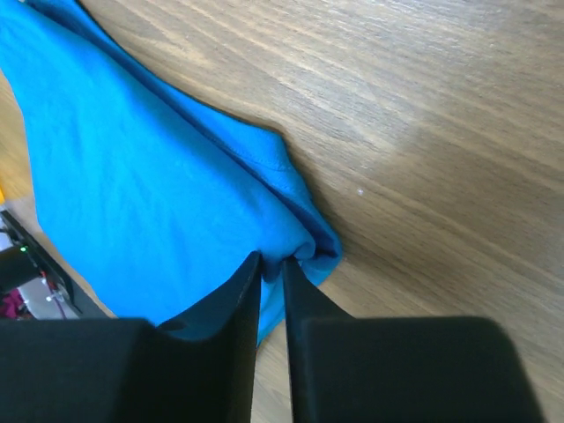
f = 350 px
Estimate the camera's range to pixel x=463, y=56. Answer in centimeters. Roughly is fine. 9 cm
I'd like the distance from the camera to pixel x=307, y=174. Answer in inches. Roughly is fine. 6 in
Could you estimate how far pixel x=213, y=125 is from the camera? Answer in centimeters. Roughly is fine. 16 cm
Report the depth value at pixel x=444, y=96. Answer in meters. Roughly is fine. 0.10 m
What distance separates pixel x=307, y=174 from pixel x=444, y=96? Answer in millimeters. 61 mm
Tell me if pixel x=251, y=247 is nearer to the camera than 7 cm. no
